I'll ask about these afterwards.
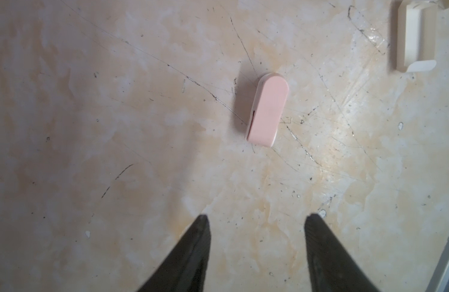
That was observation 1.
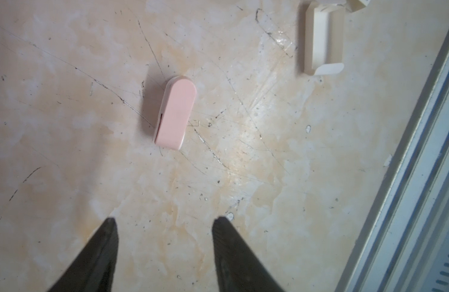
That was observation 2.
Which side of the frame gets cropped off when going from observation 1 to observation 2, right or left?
left
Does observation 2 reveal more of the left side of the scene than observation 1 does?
no
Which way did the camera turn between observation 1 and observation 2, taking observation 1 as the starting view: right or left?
right
